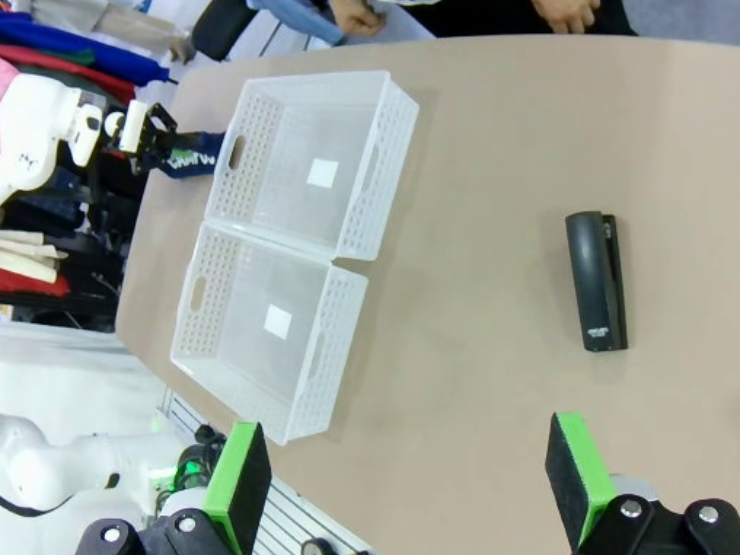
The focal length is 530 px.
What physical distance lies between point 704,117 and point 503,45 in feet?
0.788

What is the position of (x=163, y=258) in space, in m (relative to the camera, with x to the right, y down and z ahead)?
(-0.395, -0.036, 0.963)

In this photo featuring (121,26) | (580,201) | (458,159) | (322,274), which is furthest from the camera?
(121,26)

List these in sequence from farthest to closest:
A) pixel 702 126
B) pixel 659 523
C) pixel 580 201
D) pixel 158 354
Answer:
pixel 158 354 → pixel 580 201 → pixel 702 126 → pixel 659 523

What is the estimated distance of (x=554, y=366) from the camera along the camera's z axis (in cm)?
45.4

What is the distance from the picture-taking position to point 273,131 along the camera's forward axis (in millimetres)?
771

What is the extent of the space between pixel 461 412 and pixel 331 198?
1.046 feet

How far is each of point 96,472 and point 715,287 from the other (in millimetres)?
1065

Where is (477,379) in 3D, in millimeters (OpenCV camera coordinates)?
(104, 100, 504)

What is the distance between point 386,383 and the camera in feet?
1.891

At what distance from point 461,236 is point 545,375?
168 mm

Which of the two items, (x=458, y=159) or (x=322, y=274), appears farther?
(x=322, y=274)

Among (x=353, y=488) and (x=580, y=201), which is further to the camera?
(x=353, y=488)

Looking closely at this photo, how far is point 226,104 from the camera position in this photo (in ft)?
2.951

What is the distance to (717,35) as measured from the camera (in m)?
1.139

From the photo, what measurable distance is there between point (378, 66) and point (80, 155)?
0.471 meters

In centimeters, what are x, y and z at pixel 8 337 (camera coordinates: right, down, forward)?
(-153.1, 24.7, 186.2)

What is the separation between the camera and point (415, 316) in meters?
0.564

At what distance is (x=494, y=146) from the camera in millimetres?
528

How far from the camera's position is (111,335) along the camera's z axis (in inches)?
95.49

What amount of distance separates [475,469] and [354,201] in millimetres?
299

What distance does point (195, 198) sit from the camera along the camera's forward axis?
2.990 feet

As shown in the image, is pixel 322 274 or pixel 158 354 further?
pixel 158 354
